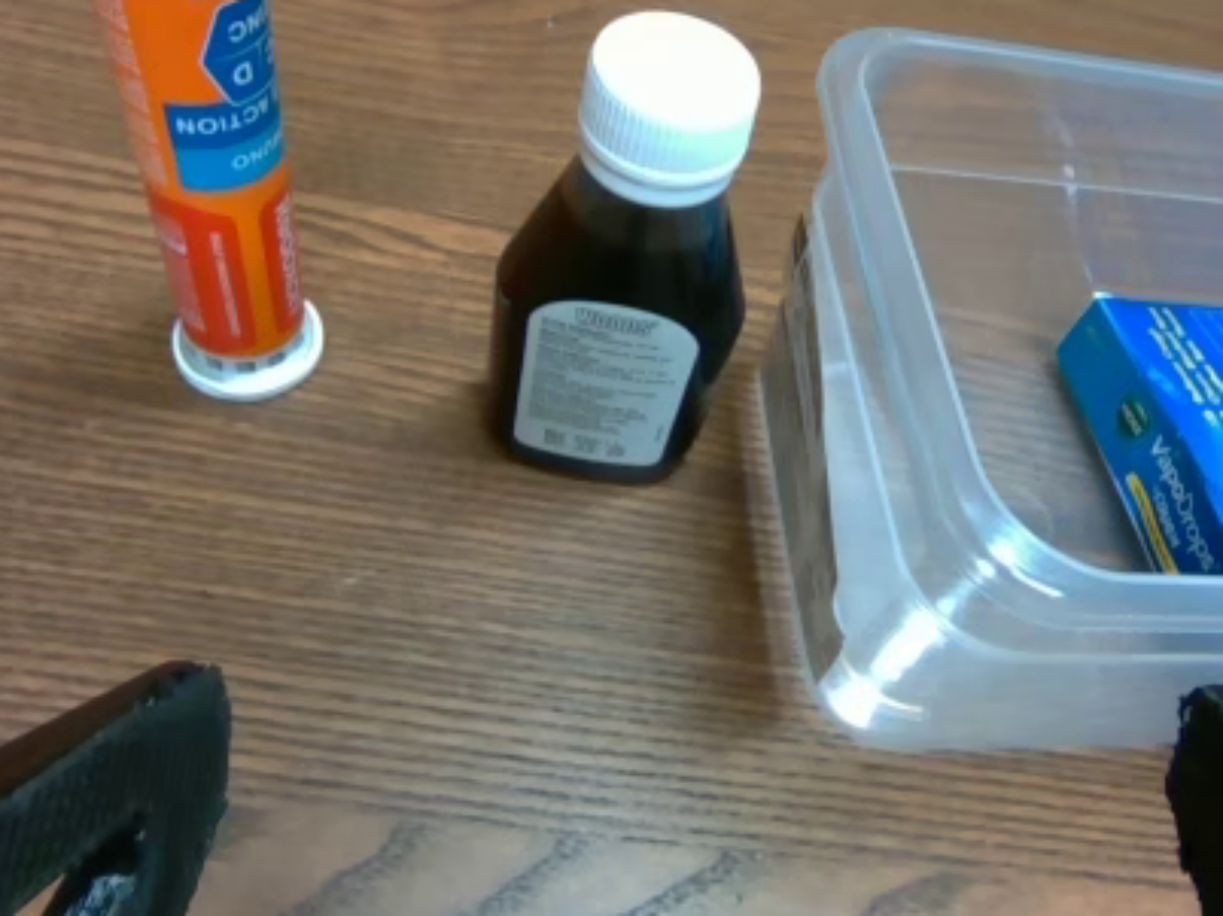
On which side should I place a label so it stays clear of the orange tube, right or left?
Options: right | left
right
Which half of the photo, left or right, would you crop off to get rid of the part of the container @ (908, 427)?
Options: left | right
right
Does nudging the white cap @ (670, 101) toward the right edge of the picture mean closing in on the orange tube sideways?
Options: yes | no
no
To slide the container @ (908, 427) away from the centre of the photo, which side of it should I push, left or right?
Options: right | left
left
